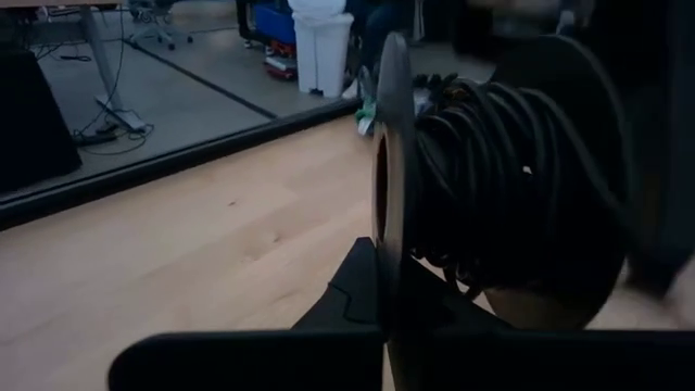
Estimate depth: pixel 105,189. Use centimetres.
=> around 34.0 centimetres
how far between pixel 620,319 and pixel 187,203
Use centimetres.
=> around 37.6 centimetres
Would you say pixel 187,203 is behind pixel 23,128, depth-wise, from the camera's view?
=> no
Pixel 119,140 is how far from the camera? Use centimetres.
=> around 207.6 centimetres
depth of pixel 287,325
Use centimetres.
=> around 23.7 centimetres
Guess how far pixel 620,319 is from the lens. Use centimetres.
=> around 25.7 centimetres
